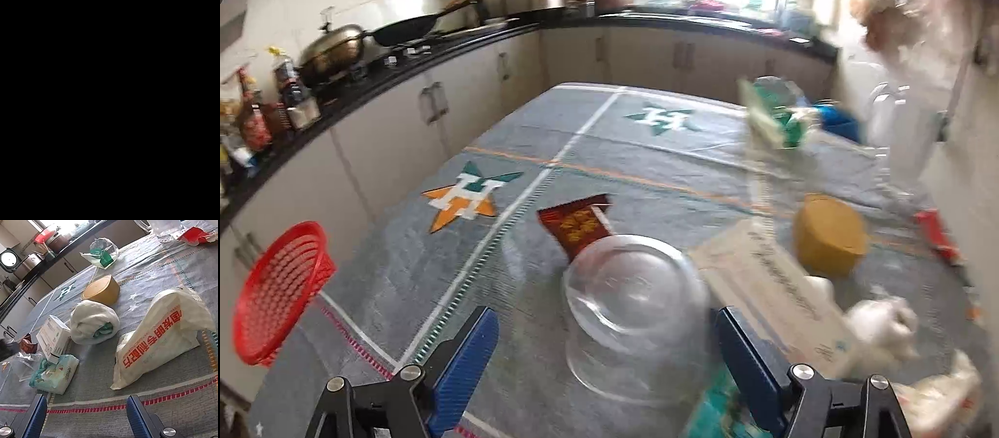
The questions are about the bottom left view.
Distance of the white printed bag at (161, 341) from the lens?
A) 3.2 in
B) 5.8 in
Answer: B)
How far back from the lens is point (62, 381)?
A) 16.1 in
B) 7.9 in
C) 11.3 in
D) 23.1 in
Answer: B)
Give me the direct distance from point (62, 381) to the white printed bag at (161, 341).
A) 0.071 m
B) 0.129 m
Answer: B)
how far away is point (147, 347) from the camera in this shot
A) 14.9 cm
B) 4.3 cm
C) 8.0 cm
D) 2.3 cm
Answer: A)
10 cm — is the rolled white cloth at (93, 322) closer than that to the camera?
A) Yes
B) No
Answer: B)
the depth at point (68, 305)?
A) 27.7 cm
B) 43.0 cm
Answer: B)
